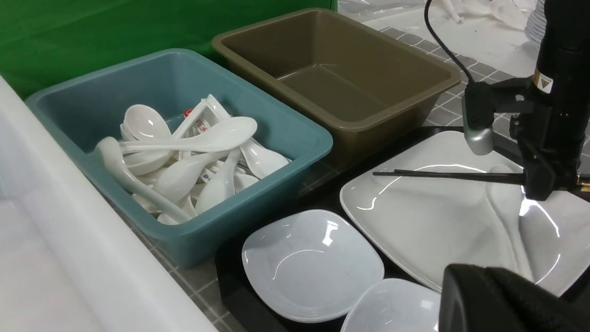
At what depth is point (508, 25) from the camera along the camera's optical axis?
1007 millimetres

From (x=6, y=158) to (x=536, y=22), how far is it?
86.5 cm

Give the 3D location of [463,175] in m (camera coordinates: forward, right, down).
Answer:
(0.564, 0.197, 0.011)

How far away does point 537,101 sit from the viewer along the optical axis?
446 millimetres

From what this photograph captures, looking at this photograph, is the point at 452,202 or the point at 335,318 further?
the point at 452,202

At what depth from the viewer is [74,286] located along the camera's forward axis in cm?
47.2

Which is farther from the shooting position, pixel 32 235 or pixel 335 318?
pixel 32 235

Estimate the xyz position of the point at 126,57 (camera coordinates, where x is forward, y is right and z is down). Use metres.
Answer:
(0.645, -0.223, -0.143)

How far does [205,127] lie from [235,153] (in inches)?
2.63

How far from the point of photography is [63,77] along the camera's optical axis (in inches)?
23.51

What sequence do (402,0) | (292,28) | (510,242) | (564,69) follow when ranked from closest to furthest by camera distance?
(564,69)
(510,242)
(292,28)
(402,0)

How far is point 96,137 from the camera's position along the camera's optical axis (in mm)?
631

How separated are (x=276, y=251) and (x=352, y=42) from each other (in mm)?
418

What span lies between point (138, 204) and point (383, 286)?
0.235m

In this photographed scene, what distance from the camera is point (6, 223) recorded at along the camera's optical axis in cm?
53.9

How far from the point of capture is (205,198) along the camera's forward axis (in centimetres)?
50.0

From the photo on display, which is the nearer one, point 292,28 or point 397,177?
point 397,177

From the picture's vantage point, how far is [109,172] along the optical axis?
497 mm

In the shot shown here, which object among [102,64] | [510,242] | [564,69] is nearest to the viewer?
[564,69]

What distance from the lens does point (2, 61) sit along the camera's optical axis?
539 millimetres

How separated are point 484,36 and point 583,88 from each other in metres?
0.598

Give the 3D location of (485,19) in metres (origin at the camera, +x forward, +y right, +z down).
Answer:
(1.041, 0.409, -0.315)

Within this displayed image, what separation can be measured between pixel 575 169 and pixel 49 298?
0.514 metres
